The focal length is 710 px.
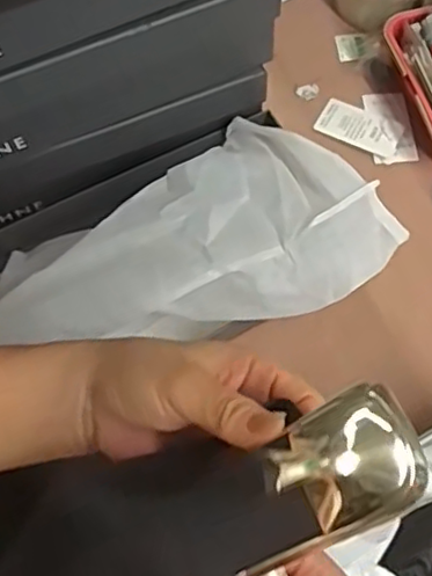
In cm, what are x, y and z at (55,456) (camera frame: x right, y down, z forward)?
(-8.0, 8.3, 39.6)

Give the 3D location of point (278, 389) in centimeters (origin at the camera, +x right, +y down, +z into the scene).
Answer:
(3.1, 4.8, 35.4)

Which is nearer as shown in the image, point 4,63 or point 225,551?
point 225,551

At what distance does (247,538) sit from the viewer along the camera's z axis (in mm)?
305

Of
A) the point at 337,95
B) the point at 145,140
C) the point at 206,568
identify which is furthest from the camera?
the point at 337,95

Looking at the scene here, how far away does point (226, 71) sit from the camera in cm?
55.0

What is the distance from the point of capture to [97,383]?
0.366 metres

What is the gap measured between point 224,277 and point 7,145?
0.189 metres

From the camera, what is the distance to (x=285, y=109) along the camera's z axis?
655mm

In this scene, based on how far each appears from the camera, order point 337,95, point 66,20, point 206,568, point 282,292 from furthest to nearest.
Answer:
point 337,95 → point 282,292 → point 66,20 → point 206,568

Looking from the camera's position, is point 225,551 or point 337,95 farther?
point 337,95

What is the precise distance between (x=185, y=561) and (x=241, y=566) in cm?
2.2

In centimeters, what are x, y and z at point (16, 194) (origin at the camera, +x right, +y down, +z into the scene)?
(-15.9, -7.8, 59.0)

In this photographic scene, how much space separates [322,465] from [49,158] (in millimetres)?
373

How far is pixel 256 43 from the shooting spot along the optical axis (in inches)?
21.20

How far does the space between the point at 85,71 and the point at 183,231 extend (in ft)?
0.425

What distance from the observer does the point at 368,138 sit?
64.5 cm

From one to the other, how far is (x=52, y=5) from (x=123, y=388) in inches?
9.38

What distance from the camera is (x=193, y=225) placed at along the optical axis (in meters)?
0.494

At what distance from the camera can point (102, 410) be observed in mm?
371

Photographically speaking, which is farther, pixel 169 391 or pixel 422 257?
pixel 422 257

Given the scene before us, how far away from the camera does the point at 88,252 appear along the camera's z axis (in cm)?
50.8

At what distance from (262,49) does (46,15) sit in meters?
0.184
